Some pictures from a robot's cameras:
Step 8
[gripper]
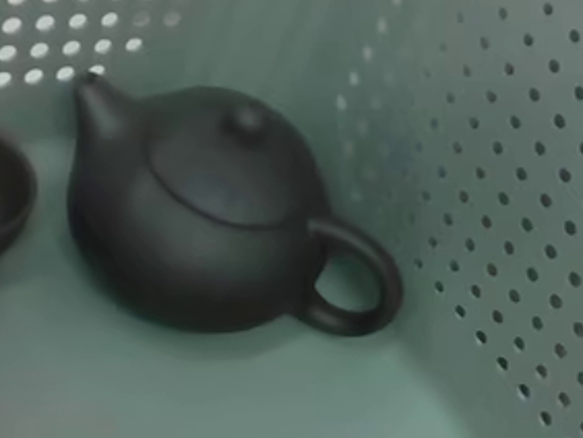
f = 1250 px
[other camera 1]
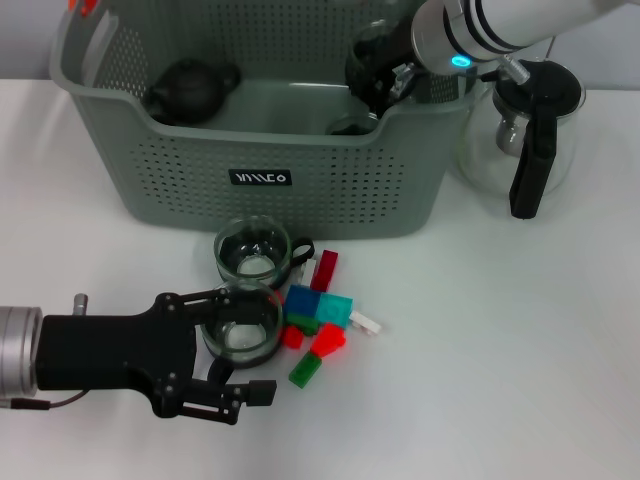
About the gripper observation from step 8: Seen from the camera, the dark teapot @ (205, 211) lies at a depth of 14.2 in.
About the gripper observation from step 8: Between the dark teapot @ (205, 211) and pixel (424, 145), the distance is 2.8 in.
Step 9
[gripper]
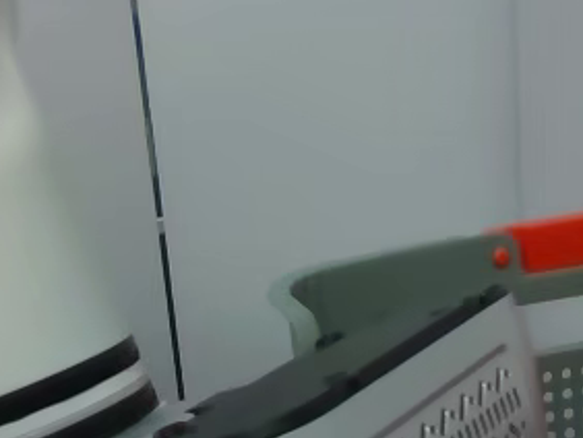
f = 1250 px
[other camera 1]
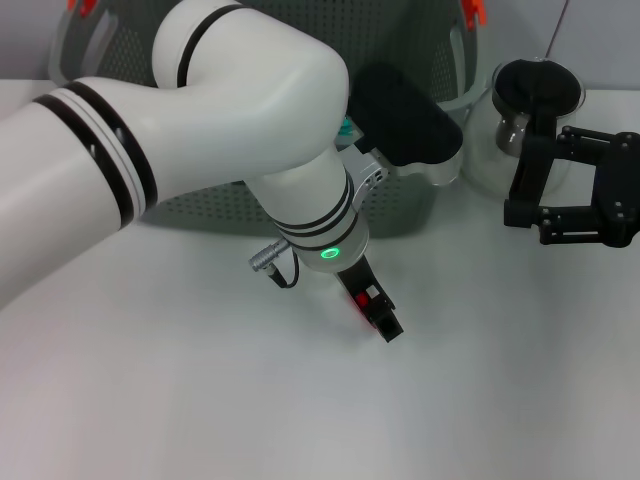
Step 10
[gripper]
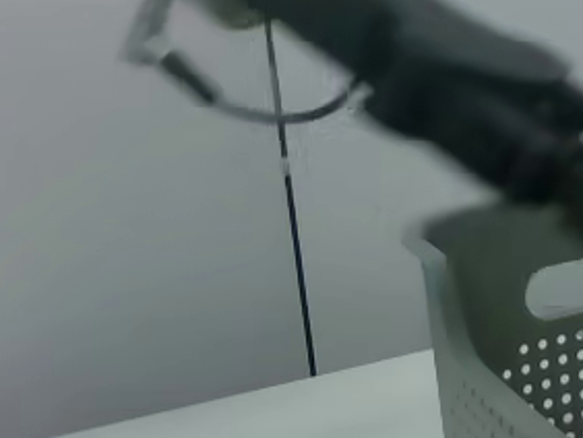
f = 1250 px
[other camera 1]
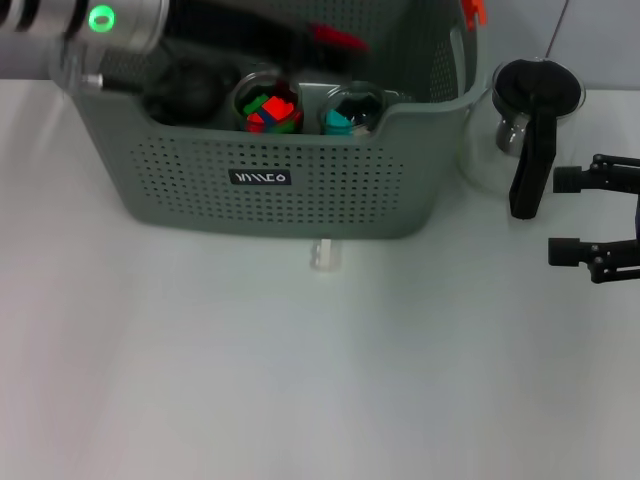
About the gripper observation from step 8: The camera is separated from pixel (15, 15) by 14.0 in.
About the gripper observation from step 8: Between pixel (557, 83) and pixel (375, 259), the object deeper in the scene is pixel (375, 259).
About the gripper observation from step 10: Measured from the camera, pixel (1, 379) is 37.6 in away.
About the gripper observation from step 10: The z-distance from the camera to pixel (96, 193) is 37.1 in.
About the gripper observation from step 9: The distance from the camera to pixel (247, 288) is 38.4 in.
